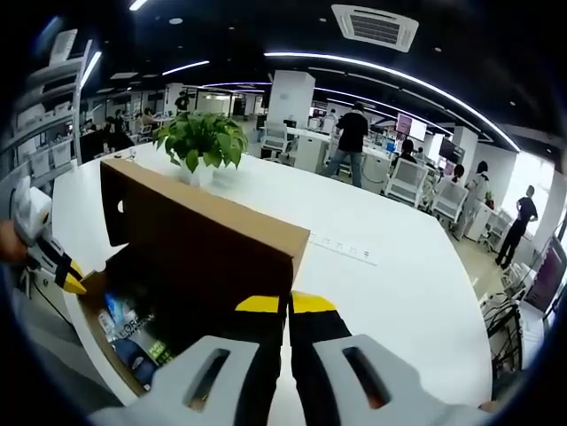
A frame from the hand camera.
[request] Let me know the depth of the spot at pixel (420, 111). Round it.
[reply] 426 centimeters.
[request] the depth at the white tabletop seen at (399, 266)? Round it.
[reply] 45 centimeters.
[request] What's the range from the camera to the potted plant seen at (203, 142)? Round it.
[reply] 58 centimeters.
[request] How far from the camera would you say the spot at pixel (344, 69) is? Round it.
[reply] 378 centimeters.
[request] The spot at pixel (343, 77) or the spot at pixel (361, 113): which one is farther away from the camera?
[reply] The spot at pixel (343, 77).
